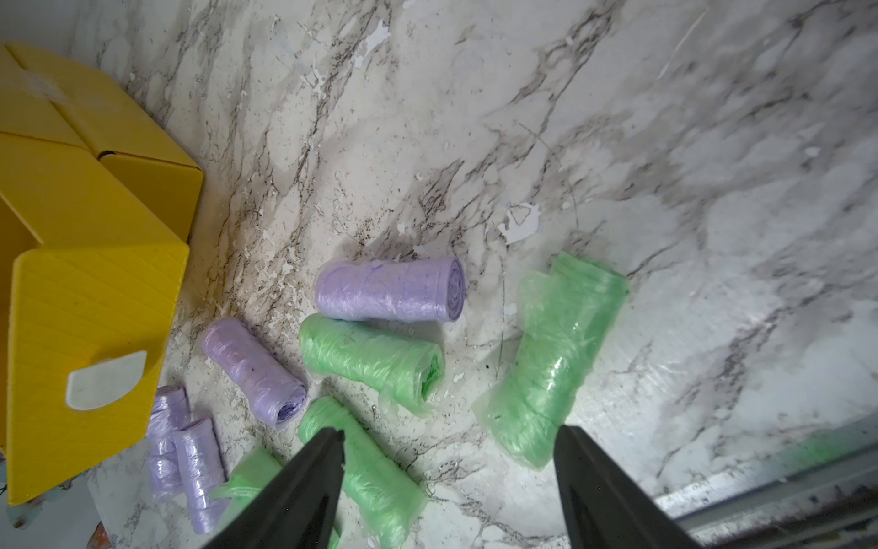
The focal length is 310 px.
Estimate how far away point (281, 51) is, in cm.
24.9
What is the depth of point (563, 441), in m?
0.086
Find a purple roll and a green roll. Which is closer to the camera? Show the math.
Purple roll: at (419, 290), depth ≈ 17.7 cm
Green roll: at (571, 300), depth ≈ 14.3 cm
Depths: 14.3 < 17.7
Answer: green roll
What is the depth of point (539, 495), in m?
0.193
